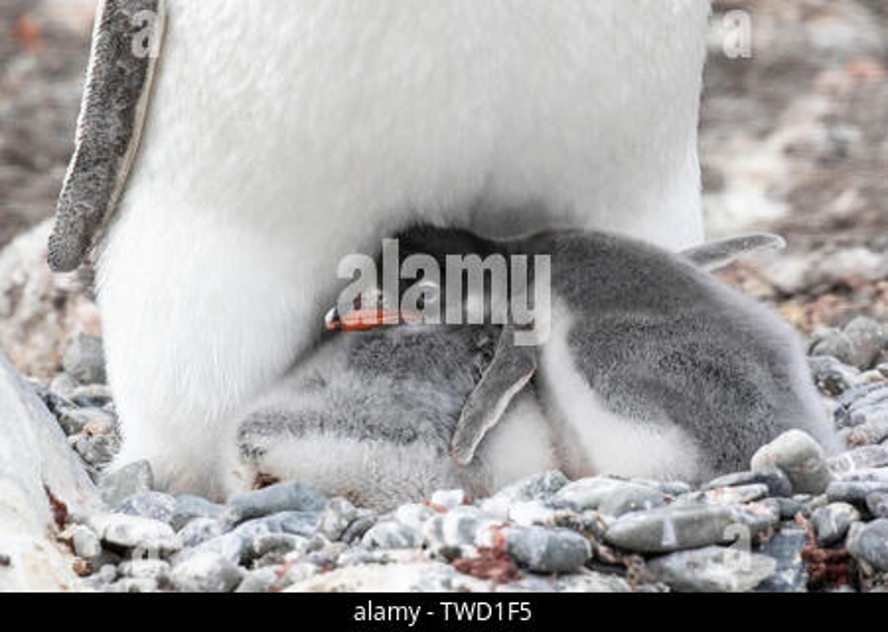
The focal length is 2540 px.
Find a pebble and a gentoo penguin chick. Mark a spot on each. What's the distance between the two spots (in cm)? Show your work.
Pebble: at (673, 528), depth ≈ 128.7 cm
Gentoo penguin chick: at (652, 358), depth ≈ 144.0 cm
Difference in the image plane ≈ 8.4 cm
Depth difference = 144.0 - 128.7 = 15.3 cm
Straight-line distance = √(difference in the image plane² + depth difference²) = √(8.4² + 15.3²) = 17.5 cm
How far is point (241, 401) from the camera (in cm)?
154.0
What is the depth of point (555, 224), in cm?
157.2
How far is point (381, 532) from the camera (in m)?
1.330
